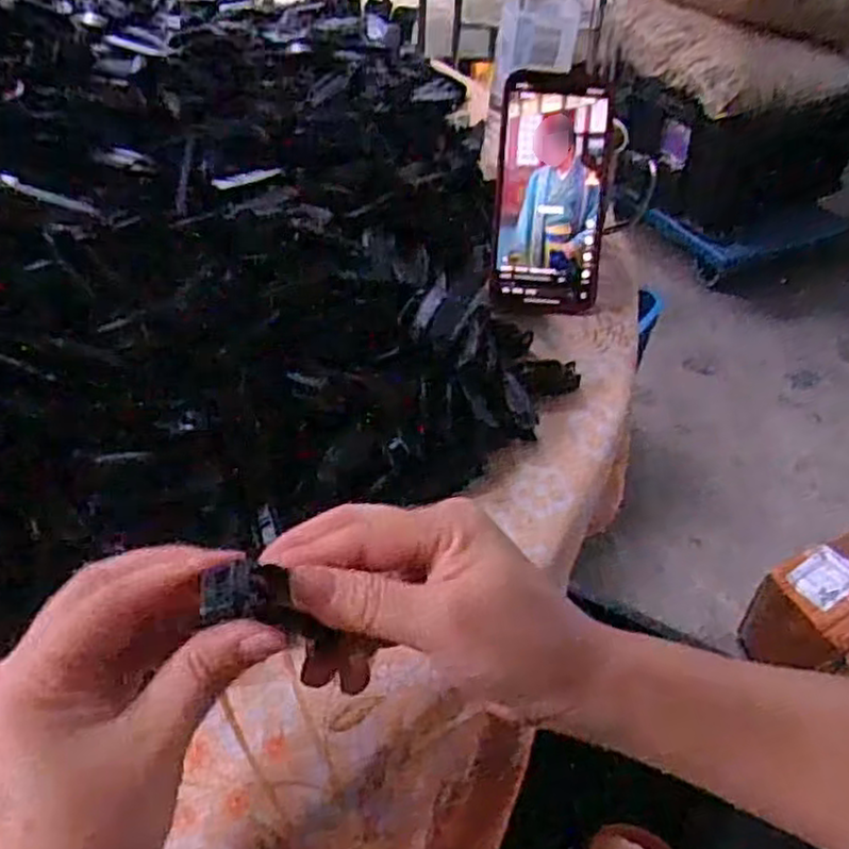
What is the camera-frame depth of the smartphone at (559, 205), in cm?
53.0
